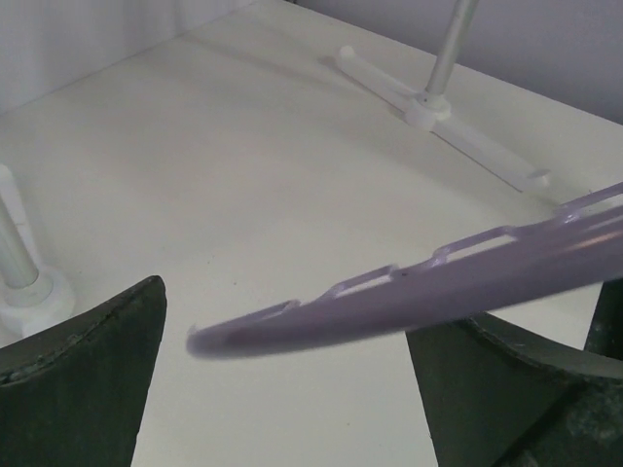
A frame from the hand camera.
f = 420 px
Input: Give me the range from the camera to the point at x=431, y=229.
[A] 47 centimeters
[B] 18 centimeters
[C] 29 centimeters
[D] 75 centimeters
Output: [A]
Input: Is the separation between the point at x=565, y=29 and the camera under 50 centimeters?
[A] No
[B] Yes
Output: [A]
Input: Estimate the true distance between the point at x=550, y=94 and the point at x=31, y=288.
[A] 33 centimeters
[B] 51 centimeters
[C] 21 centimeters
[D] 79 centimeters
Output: [D]
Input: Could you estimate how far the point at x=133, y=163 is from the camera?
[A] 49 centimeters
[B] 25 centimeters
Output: [A]
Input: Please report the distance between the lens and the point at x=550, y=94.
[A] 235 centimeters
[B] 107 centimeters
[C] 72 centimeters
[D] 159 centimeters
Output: [C]
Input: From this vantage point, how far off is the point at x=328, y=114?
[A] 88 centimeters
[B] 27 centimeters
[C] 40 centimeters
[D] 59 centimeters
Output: [D]
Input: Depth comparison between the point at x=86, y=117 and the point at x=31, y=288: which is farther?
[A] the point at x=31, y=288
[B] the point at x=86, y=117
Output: [B]
